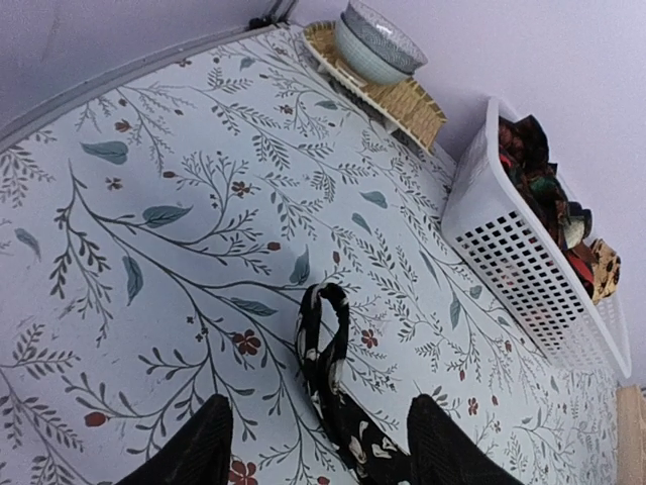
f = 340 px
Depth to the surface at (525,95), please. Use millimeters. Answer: Estimated at 389 mm.
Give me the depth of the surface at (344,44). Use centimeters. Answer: It's 33.4 cm away.
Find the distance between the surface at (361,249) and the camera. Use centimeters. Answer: 27.3 cm from the camera.
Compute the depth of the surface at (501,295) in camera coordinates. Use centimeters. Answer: It's about 34.0 cm away.
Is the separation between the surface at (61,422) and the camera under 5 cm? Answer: No.
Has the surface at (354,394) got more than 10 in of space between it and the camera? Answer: No.
